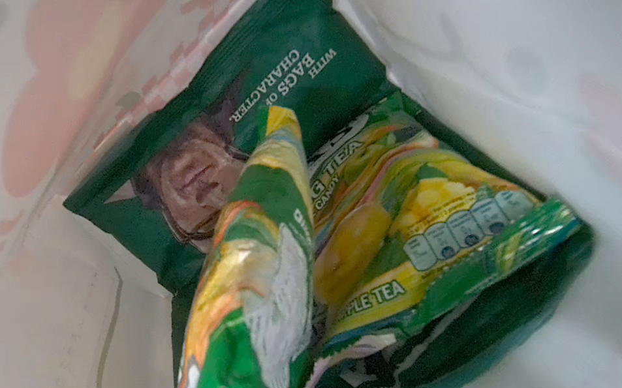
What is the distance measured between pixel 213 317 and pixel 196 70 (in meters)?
0.18

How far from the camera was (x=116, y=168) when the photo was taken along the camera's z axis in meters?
0.25

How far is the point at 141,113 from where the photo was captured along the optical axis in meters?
0.25

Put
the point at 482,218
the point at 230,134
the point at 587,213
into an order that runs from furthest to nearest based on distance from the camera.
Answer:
the point at 230,134
the point at 482,218
the point at 587,213

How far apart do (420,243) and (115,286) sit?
16.9 cm

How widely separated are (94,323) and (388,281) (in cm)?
14.8

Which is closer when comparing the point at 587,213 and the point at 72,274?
the point at 587,213

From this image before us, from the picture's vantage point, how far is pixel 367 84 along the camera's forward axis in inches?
10.96

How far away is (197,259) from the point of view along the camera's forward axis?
0.28 metres

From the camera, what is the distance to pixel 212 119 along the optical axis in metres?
0.26

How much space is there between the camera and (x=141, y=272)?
276 mm

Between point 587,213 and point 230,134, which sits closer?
point 587,213

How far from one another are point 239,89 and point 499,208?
143 mm

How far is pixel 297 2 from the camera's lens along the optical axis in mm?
255

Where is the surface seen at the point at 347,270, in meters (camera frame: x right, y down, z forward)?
(0.015, 0.037, 0.231)

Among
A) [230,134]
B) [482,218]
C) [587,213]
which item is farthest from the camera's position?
[230,134]

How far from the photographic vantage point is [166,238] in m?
0.27

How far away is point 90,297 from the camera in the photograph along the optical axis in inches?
8.65

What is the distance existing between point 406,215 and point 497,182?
36mm

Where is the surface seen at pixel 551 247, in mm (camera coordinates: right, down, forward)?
(82, 19, 189)

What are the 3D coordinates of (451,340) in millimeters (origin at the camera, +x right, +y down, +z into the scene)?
(52, 55, 193)

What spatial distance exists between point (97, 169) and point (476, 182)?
20.1cm
